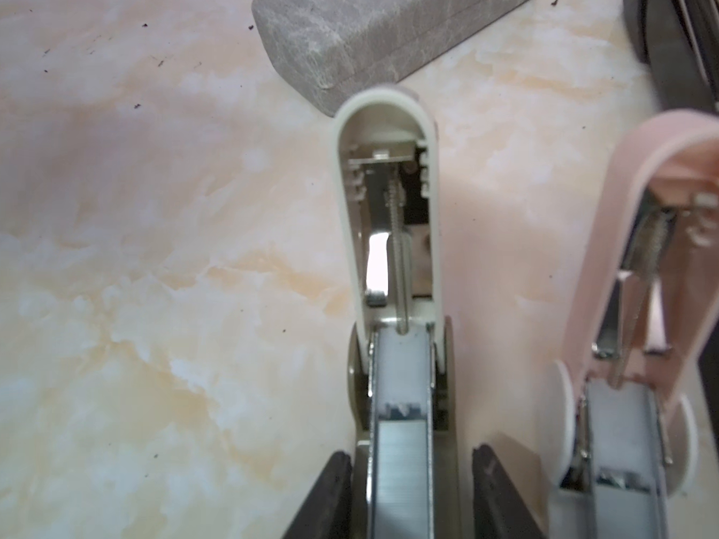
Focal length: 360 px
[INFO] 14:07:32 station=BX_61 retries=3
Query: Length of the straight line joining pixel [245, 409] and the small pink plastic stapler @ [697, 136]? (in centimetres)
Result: Approximately 12.7 cm
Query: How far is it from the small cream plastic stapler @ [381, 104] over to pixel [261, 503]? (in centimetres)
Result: Approximately 10.2 cm
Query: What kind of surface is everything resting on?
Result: A pale, marble-patterned surface.
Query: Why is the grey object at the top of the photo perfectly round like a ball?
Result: It isn't round; it's blocky with flat sides.
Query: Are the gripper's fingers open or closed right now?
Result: The gripper is open, with a gap between its two dark fingers.
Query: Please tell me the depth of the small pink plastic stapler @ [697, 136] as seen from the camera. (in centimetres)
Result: Approximately 4.9 cm
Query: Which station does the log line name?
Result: The log line names station BX_61.
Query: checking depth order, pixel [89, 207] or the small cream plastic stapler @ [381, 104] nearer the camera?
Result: The small cream plastic stapler @ [381, 104]
